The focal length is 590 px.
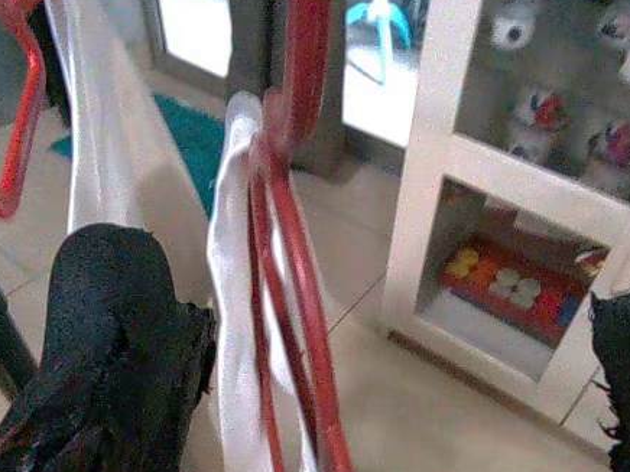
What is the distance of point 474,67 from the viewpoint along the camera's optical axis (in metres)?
0.684

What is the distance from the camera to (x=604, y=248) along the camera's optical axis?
69.5 cm

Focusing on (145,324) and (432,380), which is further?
(432,380)

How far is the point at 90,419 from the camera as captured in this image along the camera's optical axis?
65 millimetres

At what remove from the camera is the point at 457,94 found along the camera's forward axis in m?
0.685

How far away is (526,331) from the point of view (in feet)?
3.088

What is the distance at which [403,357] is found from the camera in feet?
3.330

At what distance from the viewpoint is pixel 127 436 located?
2.65 inches

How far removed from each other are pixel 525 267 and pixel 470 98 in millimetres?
361

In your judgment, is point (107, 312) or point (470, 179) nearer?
point (107, 312)

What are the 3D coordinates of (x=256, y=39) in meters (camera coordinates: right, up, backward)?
(-0.108, 0.364, -1.116)

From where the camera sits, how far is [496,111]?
75.5cm

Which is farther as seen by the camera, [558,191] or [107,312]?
[558,191]

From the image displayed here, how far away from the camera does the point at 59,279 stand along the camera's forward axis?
0.089 meters

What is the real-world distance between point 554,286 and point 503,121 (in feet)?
1.006

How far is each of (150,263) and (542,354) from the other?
3.044 feet

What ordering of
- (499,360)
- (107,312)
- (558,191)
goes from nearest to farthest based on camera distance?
(107,312) → (558,191) → (499,360)

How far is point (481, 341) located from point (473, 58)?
0.474 m

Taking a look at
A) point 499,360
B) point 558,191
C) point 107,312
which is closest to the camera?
point 107,312

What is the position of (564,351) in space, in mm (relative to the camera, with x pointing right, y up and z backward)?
(345, -161, -789)

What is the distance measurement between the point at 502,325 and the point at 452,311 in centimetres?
8.5

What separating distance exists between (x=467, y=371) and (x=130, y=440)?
39.22 inches

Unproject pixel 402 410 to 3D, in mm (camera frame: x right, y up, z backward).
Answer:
(142, -286, -946)
